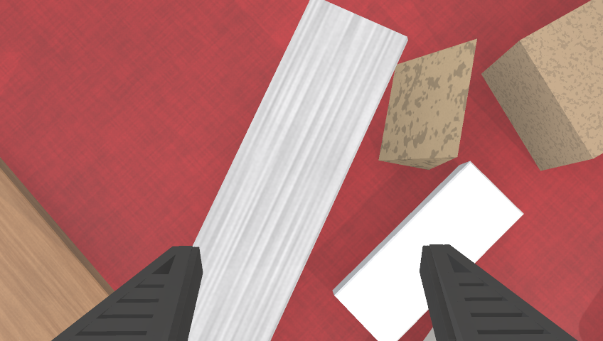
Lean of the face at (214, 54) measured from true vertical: 90°
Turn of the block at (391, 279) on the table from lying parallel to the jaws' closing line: 44°
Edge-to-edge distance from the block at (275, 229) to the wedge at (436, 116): 0.010 m
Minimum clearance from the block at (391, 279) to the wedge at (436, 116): 0.007 m
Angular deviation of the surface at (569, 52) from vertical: 90°
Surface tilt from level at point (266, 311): 0°
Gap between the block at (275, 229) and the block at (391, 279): 0.017 m
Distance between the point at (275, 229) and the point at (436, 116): 0.107 m
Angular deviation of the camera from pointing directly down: 6°
